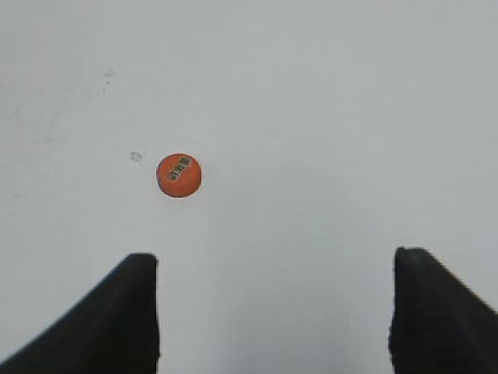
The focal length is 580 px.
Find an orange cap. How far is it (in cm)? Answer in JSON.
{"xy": [180, 175], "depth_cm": 38.0}
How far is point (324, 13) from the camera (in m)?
0.508
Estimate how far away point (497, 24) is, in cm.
51.8
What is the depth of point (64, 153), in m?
0.399
